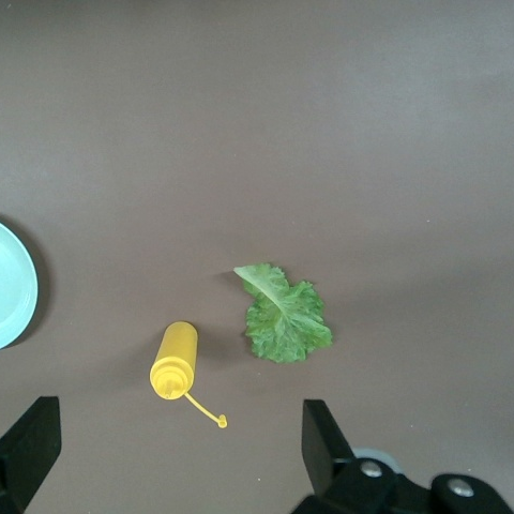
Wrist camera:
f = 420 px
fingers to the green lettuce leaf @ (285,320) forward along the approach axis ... 15.4 inches.
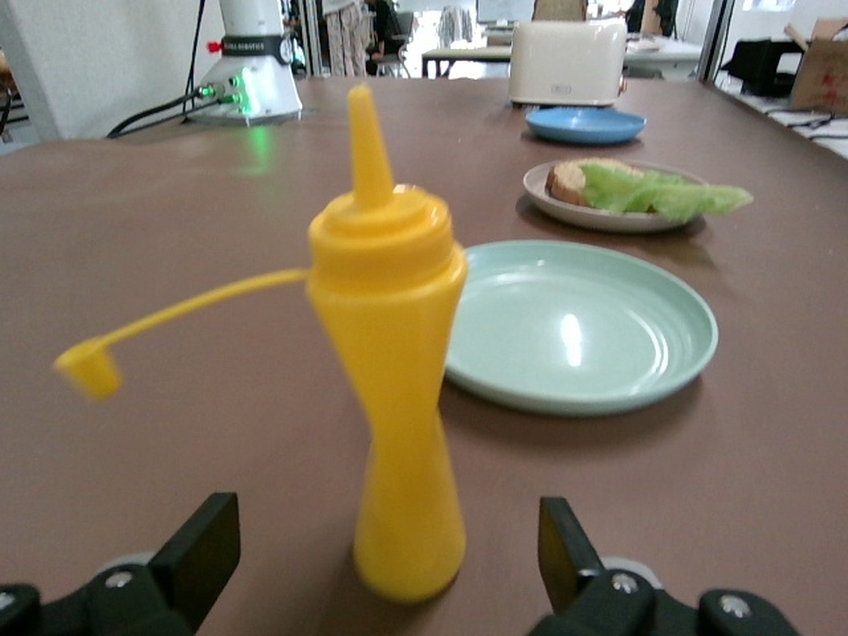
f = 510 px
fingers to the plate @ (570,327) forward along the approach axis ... 7.4 inches.
